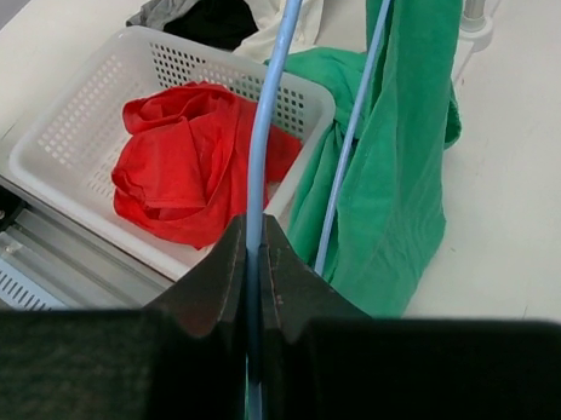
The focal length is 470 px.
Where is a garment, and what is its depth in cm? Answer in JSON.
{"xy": [181, 170], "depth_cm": 50.5}
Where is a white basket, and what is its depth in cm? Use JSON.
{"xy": [66, 157], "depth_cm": 64.4}
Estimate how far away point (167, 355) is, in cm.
3.5
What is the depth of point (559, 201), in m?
0.534
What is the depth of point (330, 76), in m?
0.613
